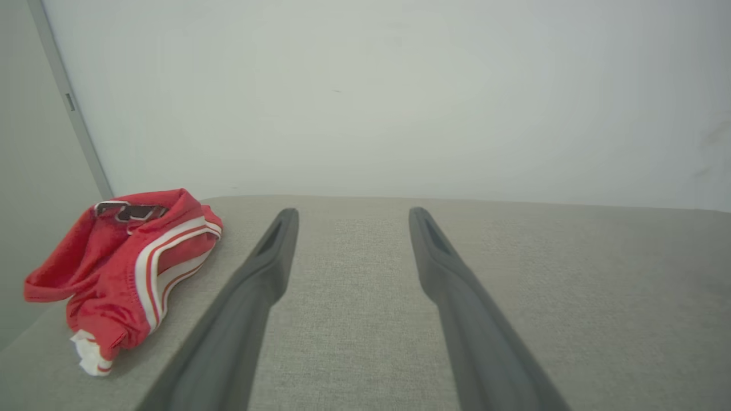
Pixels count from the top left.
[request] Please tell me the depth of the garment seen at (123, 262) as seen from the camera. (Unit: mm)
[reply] 229 mm
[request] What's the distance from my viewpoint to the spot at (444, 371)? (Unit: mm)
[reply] 213 mm
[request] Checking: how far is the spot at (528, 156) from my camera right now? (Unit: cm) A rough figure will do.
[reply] 61 cm
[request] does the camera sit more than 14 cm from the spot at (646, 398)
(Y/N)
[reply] Y
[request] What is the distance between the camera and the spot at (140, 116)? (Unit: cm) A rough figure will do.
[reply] 61 cm
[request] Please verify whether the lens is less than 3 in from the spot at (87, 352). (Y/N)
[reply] N
